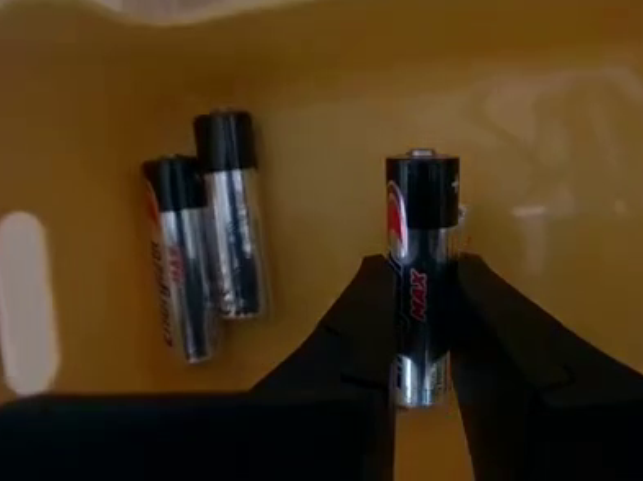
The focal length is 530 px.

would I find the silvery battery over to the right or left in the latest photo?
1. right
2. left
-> 2. left
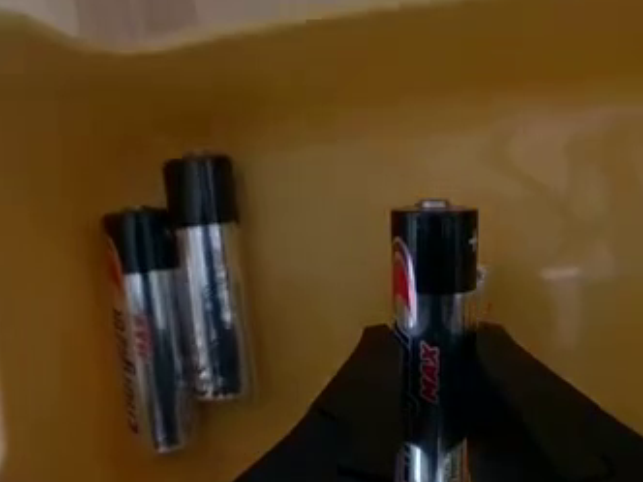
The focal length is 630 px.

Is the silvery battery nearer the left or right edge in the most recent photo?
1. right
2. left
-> 2. left
